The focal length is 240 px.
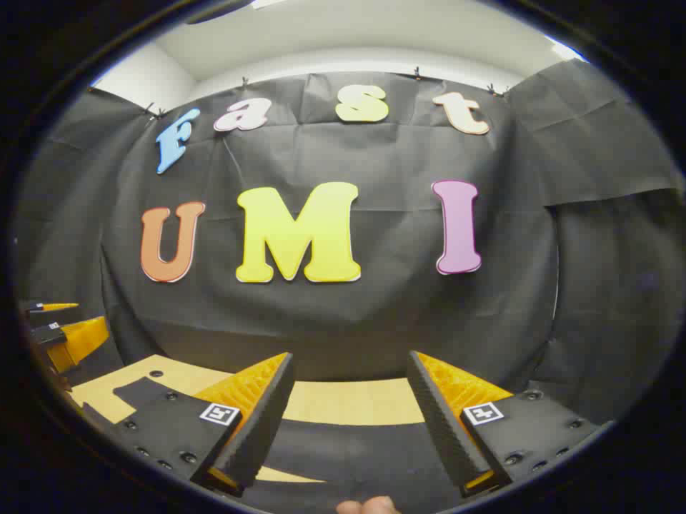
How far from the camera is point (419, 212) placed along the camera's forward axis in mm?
627

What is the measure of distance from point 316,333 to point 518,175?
94.2cm

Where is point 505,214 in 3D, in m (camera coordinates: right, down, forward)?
(0.542, -0.167, 0.615)

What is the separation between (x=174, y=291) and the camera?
1.887ft

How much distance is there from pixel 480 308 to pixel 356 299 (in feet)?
1.231

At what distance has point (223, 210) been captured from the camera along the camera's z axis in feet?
2.058

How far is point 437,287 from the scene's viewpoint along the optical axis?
1.898 feet

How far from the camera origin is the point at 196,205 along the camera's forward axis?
2.008ft

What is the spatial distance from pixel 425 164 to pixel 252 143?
1.926 ft

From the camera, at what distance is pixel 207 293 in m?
0.584

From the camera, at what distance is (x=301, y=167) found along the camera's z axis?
2.150 ft

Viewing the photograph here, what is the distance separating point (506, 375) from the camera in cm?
53.2

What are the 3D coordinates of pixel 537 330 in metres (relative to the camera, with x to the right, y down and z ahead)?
(0.680, 0.290, 0.543)

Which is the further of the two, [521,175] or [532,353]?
[521,175]

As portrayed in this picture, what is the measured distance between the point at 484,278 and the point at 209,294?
0.816 meters

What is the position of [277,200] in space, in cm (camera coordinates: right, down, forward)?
(-19.4, -18.9, 64.1)

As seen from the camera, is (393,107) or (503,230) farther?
(393,107)

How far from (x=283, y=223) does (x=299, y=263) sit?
0.460 ft

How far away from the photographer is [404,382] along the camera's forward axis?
550 mm

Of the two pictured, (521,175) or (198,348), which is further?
(521,175)

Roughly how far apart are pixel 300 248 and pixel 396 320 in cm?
33.8
